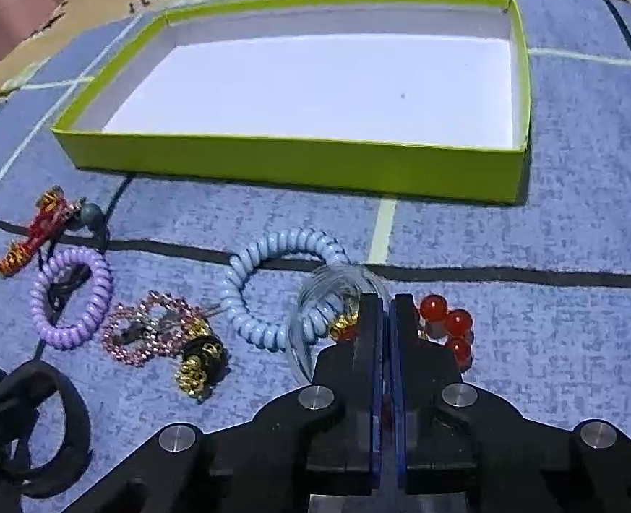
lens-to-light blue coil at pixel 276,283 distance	183 mm
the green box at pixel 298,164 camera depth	196 mm
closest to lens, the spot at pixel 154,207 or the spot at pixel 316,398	The spot at pixel 316,398
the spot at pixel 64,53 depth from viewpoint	410 mm
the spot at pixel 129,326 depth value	182 mm
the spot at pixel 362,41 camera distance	277 mm
